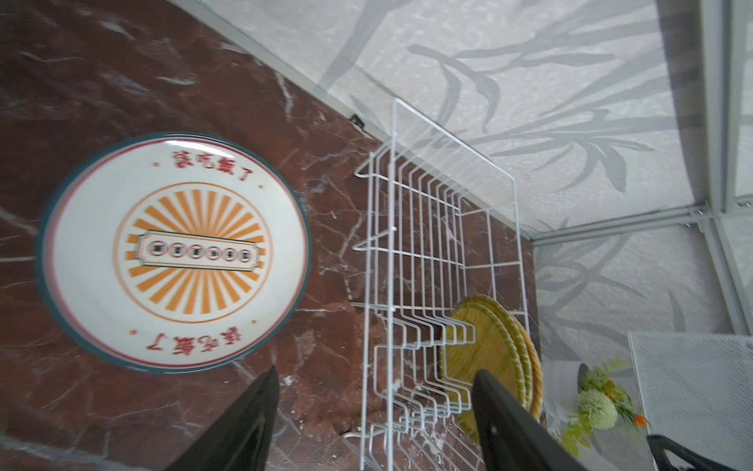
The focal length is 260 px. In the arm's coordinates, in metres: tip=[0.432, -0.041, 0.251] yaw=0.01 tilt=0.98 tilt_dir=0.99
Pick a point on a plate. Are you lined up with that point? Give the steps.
Plate: pixel (173, 260)
Spot straight below the gripper: (235, 344)
Gap right in the image ≈ -0.058 m
Gap up in the image ≈ 0.068 m
Image right, in the arm's axes = (cos(yaw), sin(yaw)) = (cos(0.01), sin(0.01)) = (1.000, 0.010)
Image up, in the arm's axes = (-sin(yaw), cos(yaw)) = (-0.010, 1.000)
Move = gap right × image right + gap up × image up = -0.058 × (1.000, 0.010) + 0.068 × (-0.010, 1.000) = (-0.059, 0.067) m
New position = tip + move = (0.432, -0.041) + (-0.059, 0.067) = (0.373, 0.026) m
Length of the move = √((-0.059)² + 0.067²) = 0.089 m
Lined up (within 0.02 m)? 0.089 ≥ 0.02, so no
